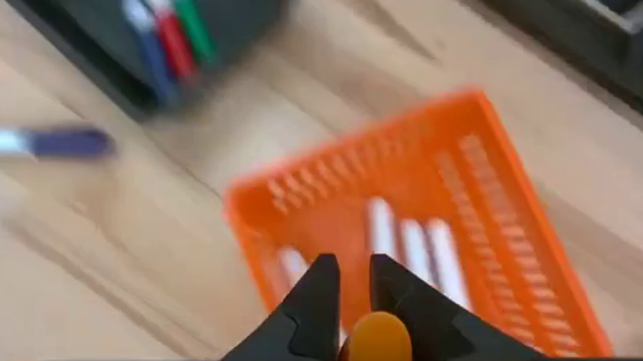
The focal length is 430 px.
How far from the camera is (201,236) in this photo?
0.690 ft

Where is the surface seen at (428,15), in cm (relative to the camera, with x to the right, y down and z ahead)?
(5.9, -9.1, 24.2)

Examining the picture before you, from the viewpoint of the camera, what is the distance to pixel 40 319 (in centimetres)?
19.7

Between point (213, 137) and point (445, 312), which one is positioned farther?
point (213, 137)

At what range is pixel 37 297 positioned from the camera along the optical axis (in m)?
0.20

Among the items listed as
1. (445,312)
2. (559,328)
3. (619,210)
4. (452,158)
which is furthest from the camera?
(619,210)

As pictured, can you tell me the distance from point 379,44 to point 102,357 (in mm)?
210

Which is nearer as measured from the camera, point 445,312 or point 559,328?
point 445,312

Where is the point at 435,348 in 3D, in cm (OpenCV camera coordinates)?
(1.6, 2.4, 6.2)

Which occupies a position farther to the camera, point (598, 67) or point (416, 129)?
point (598, 67)

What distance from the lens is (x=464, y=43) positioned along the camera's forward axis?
0.788 ft

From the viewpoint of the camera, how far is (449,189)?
22.1cm

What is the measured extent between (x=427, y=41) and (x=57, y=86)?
0.20 meters

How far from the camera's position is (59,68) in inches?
8.60

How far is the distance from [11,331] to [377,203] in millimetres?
185

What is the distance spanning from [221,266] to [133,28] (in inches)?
5.16

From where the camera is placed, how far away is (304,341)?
6.3 centimetres

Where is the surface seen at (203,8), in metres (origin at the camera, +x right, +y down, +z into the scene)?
(-0.062, -0.090, 0.227)

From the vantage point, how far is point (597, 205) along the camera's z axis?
23.1cm

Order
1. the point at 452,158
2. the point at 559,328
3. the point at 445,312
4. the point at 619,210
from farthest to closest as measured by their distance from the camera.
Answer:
the point at 619,210 → the point at 452,158 → the point at 559,328 → the point at 445,312

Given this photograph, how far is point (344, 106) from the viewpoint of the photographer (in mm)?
229

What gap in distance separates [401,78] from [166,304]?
0.547 feet

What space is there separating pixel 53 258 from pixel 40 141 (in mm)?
56
